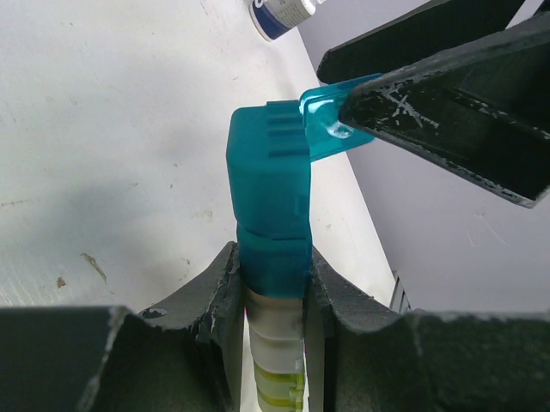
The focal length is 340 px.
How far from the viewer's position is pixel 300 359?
0.140 m

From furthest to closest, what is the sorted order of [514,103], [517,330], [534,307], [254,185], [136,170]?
1. [534,307]
2. [136,170]
3. [514,103]
4. [254,185]
5. [517,330]

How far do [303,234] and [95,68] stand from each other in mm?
164

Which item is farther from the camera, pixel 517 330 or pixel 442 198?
pixel 442 198

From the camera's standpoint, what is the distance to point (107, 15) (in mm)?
205

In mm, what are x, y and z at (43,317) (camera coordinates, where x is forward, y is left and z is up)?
(34, 24, -11)

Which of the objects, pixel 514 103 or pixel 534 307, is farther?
pixel 534 307

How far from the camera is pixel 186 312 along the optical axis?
0.073 metres

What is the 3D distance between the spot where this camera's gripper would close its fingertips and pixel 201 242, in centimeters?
8.0

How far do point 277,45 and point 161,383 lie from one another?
0.466 m

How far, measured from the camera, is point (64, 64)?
0.169 metres

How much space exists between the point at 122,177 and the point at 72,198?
0.031 metres

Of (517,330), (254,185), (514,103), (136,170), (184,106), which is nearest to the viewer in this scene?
(517,330)

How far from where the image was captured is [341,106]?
0.115 meters

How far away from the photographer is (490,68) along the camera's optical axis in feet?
0.349

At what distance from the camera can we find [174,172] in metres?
0.213

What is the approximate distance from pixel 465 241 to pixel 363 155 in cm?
23.0

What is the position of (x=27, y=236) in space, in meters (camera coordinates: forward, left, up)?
(0.132, 0.099, -0.011)

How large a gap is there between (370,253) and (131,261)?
0.413m

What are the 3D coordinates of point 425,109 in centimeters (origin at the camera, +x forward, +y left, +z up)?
(11.4, -5.1, 3.4)

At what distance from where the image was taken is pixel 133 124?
19.7 cm

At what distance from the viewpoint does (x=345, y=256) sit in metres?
0.421

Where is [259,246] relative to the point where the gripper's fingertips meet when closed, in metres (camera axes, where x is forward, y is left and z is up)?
(-0.051, 0.005, 0.007)

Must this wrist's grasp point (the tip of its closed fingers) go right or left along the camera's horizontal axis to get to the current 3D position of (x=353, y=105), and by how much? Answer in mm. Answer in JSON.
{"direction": "right", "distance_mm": 26}

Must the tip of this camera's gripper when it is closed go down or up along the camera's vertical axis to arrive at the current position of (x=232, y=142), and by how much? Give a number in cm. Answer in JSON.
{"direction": "up", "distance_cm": 3.6}

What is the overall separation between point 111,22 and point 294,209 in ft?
0.639

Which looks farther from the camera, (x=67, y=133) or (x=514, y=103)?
(x=67, y=133)
